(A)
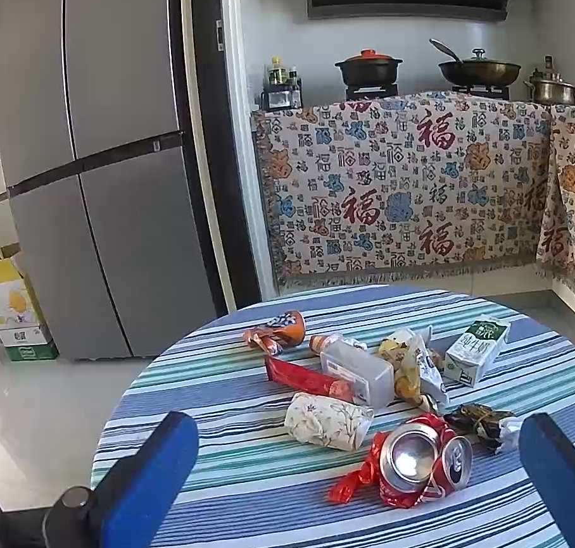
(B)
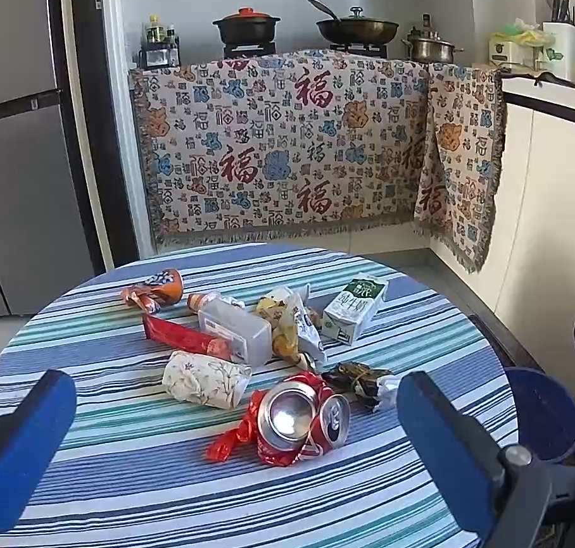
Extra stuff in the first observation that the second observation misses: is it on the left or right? left
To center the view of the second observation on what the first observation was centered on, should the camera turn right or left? left
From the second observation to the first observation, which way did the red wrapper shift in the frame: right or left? right
